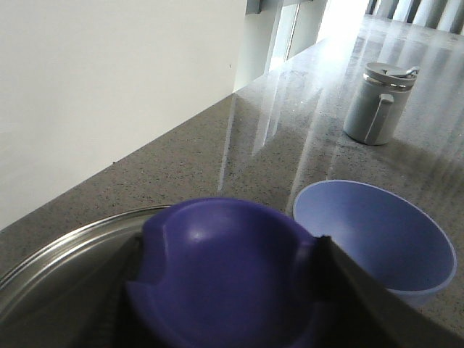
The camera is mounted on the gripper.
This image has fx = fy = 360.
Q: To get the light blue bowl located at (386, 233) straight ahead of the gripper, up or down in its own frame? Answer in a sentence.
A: It's down in the gripper's frame.
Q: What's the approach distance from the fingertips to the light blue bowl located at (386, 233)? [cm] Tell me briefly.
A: 24.9 centimetres in the pointing direction.
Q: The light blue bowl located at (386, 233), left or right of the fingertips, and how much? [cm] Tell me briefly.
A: Just about 17.6 centimetres right.
